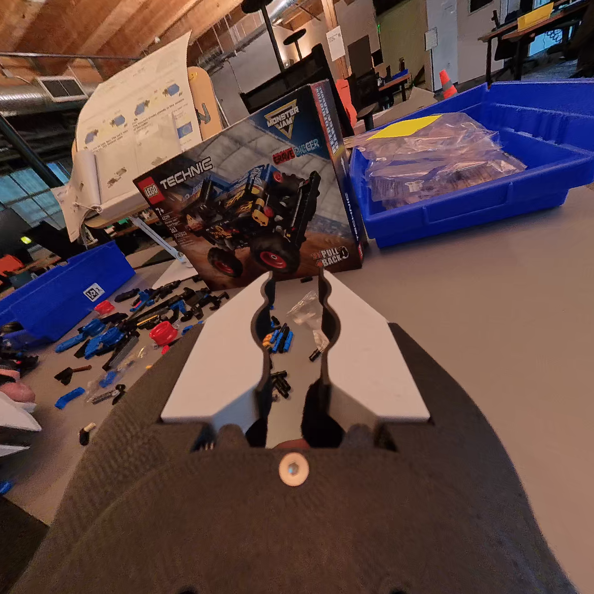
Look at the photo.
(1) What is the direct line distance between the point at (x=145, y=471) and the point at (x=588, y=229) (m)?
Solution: 0.351 m
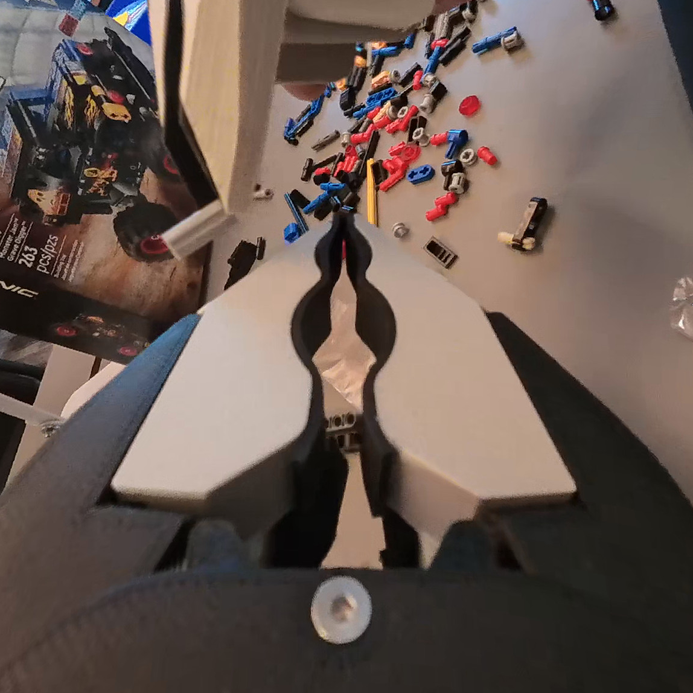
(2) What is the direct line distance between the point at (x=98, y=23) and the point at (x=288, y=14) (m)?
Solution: 0.393 m
